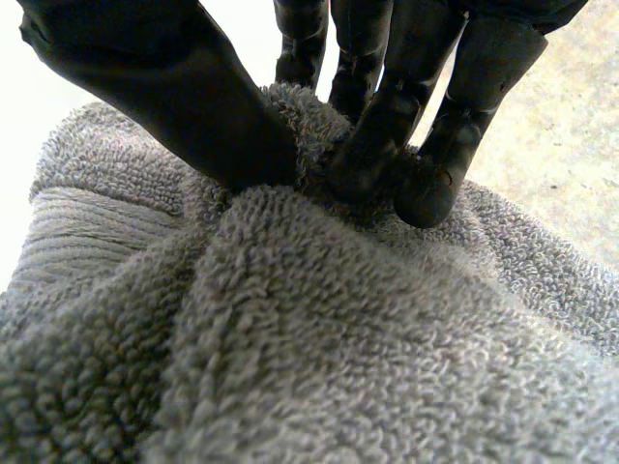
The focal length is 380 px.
* **true distance point 504,132 to point 553,203:** 0.149 m
* **point 504,132 depth:** 0.637 m
* **straight-line distance point 604,149 to point 612,188:** 0.057 m
* **point 553,203 depth value:** 0.562 m
* **camera proximity point 612,188 vs point 515,88:** point 612,188
* **depth at point 604,149:** 0.523 m
* **farther one between point 510,159 and point 597,206:** point 510,159
